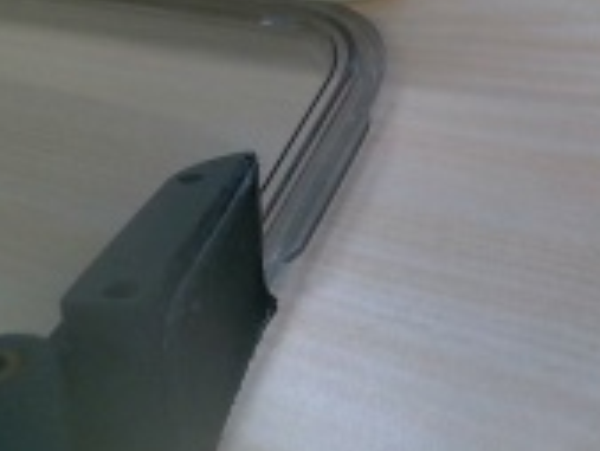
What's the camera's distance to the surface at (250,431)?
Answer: 0.155 m
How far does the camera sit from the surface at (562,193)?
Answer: 0.161 m
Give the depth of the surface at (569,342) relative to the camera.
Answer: 0.143 m
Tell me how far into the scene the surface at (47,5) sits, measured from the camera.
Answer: 0.258 m
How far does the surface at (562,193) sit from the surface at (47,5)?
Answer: 0.179 m
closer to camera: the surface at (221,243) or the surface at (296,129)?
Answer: the surface at (221,243)
